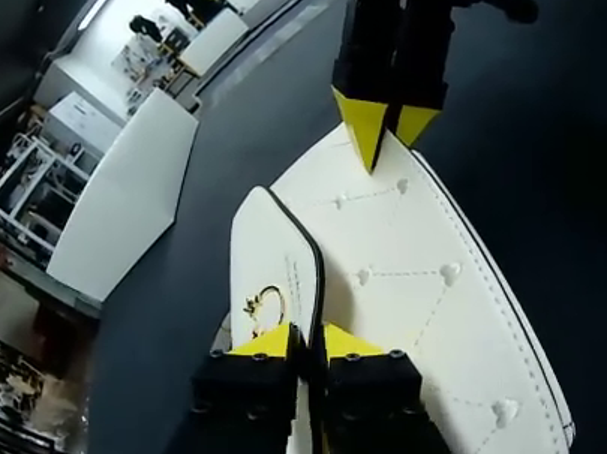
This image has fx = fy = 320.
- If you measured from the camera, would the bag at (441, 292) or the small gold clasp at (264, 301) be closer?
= bag
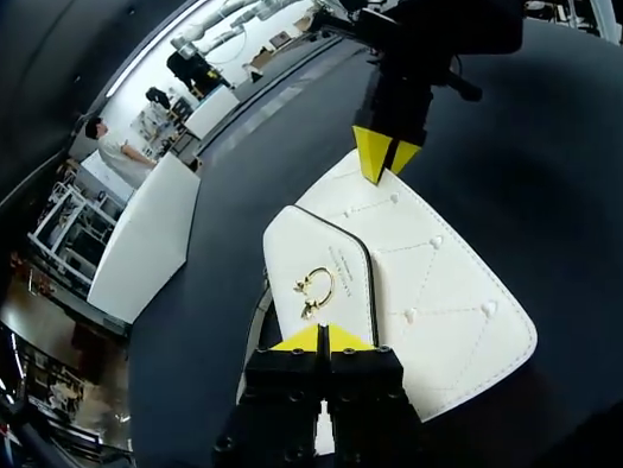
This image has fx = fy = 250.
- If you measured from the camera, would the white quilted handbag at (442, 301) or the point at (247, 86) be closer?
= white quilted handbag at (442, 301)
